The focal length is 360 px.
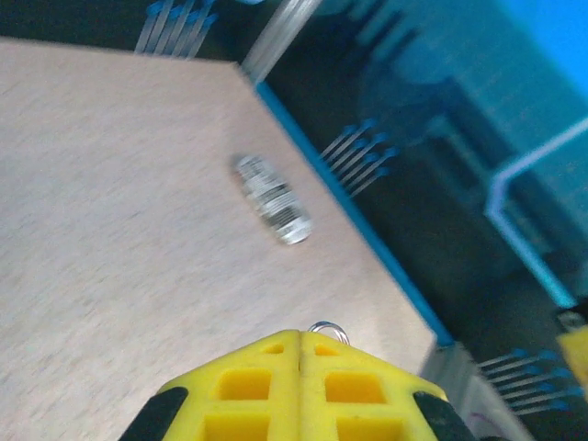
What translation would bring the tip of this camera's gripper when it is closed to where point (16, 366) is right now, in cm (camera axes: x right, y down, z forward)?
(-22.6, 8.4, 19.4)

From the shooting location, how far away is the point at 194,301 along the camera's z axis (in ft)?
1.36

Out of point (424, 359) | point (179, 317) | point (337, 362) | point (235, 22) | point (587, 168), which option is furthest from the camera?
point (235, 22)

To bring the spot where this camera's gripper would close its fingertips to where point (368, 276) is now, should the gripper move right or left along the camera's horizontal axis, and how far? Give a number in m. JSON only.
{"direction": "right", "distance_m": 0.136}

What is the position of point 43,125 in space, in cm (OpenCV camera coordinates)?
(-29.6, -11.2, 41.8)

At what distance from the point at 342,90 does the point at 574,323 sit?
59.9 centimetres

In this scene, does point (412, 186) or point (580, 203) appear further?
point (412, 186)

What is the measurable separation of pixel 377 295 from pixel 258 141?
35.7 cm

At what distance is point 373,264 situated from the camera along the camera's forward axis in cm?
68.5

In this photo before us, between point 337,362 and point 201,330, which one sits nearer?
point 337,362

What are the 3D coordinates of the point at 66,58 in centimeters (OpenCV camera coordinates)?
(-31.9, -22.6, 49.6)

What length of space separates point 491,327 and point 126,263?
0.65 metres

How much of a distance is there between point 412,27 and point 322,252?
0.42 metres

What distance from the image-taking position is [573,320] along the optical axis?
0.23 metres

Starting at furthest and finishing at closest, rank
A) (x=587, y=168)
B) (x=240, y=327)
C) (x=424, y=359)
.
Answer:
(x=424, y=359) → (x=587, y=168) → (x=240, y=327)

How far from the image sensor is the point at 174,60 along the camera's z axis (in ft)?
2.13

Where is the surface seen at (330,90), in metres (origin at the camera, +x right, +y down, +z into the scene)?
(0.075, -0.267, 0.737)

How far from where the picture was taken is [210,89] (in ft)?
2.20

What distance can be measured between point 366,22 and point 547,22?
0.29m

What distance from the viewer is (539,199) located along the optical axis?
1.899 feet

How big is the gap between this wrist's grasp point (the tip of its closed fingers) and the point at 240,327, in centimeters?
36.0

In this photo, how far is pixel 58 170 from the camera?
0.40 meters

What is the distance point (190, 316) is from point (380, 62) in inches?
21.87

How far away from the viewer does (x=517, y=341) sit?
0.66m

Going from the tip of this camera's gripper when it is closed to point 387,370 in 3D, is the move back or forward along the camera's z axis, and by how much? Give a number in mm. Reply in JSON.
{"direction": "back", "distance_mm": 23}

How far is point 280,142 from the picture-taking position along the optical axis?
718 millimetres
